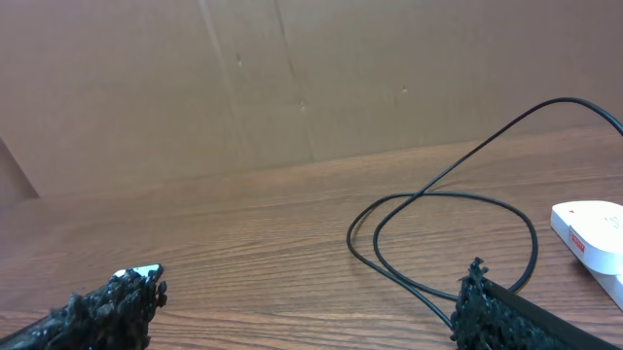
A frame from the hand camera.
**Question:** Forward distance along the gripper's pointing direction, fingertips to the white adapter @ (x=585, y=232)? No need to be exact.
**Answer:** 15 cm

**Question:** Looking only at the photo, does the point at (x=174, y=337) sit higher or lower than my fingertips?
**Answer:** lower

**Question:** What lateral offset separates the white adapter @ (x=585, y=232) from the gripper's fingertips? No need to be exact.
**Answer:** 23 cm right

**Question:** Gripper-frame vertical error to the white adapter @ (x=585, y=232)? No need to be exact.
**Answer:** 8 cm down

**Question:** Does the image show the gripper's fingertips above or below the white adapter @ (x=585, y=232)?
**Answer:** below

